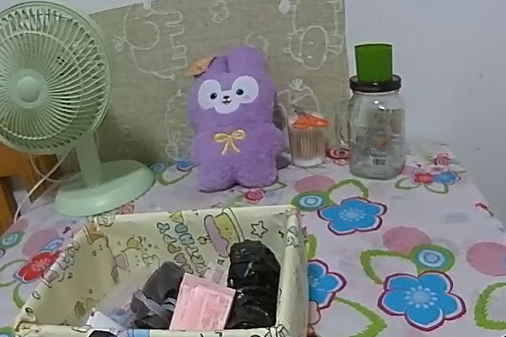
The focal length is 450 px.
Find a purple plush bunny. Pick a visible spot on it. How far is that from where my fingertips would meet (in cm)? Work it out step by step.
Where the fingertips would meet: pixel (311, 332), depth ≈ 12.9 cm
Purple plush bunny: pixel (237, 146), depth ≈ 62.0 cm
Ahead = object depth - fingertip depth = 62.0 - 12.9 = 49.1 cm
Right of the fingertips ≈ -10.1 cm
Down from the fingertips ≈ -12.5 cm
Distance = √(ahead² + right² + down²) = √(49.1² + (-10.1)² + (-12.5)²) = 51.7 cm
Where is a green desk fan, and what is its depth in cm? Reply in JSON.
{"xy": [39, 64], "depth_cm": 46.8}
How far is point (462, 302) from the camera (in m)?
0.392
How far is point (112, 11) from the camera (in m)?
0.648
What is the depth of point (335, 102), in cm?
73.0
